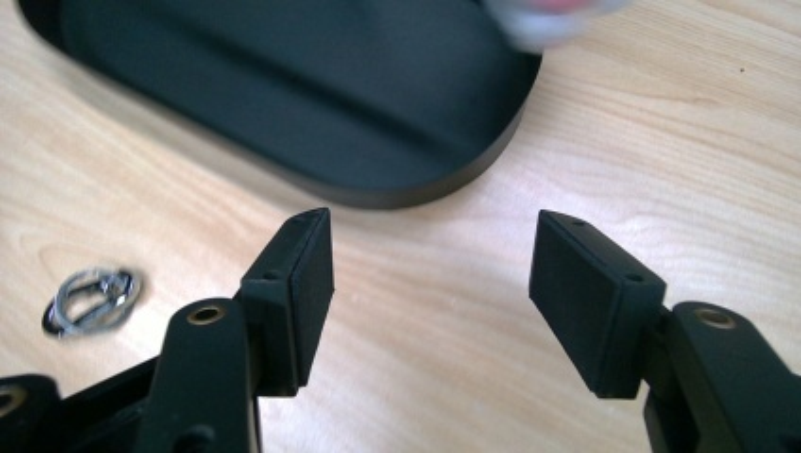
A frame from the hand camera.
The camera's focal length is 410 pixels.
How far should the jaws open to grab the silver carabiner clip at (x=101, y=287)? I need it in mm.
31 mm
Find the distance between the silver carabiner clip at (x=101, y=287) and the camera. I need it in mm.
199 mm
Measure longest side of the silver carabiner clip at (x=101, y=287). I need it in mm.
46 mm
